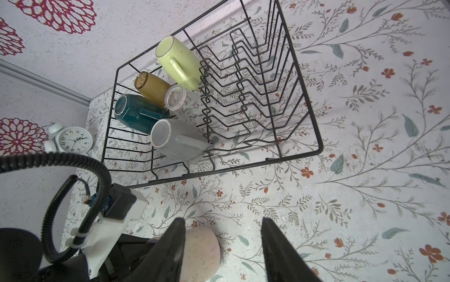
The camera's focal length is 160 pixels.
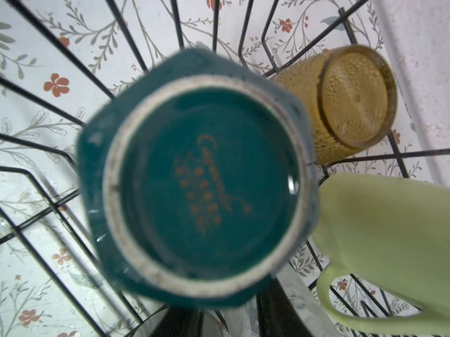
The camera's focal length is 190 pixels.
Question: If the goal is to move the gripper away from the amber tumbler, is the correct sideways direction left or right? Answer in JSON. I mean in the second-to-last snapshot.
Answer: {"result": "right"}

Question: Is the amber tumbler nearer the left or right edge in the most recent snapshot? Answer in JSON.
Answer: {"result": "right"}

